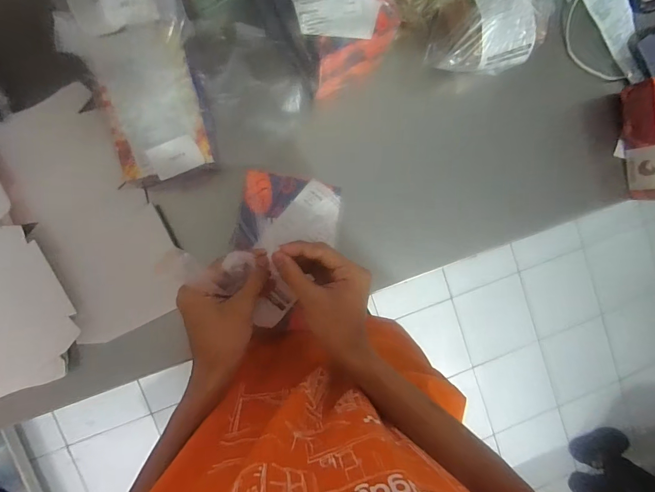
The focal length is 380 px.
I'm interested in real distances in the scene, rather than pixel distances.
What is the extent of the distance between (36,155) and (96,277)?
178 millimetres

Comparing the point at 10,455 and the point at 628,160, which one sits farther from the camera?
the point at 10,455

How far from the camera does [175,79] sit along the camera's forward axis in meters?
0.460

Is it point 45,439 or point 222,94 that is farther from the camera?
point 45,439

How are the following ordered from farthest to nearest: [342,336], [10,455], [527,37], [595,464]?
[595,464] → [10,455] → [527,37] → [342,336]

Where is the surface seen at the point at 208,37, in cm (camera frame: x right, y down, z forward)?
(-16.3, -28.4, 51.1)

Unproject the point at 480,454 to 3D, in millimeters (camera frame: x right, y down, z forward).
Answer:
(156, 212, 385)

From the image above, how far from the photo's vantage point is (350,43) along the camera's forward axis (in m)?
0.444

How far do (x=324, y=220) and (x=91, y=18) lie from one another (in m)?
0.358

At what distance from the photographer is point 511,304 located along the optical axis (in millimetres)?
1511

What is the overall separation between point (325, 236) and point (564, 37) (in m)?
0.524

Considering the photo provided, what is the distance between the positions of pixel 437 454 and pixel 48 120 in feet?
2.028

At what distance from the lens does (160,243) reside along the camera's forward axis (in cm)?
56.0

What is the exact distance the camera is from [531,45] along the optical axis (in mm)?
516

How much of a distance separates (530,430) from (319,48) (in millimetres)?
1738

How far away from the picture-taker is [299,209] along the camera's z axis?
42.9 centimetres

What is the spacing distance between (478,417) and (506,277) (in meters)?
0.579

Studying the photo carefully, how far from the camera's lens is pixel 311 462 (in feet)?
0.982

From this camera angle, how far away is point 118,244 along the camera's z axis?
0.538 meters

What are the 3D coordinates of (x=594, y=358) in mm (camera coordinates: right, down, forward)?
(1132, 479, 1600)

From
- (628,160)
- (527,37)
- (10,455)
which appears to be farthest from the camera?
(10,455)

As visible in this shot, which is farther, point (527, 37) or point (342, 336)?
point (527, 37)

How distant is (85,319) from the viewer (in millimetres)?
508
